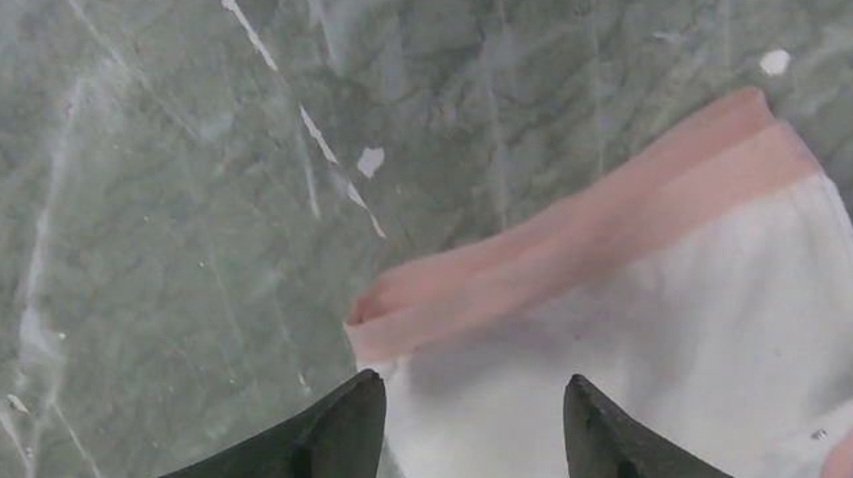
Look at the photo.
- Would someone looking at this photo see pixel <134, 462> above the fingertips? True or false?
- false
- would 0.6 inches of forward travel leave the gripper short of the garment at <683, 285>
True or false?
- true
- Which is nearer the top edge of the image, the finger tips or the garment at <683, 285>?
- the garment at <683, 285>
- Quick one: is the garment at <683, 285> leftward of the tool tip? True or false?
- false
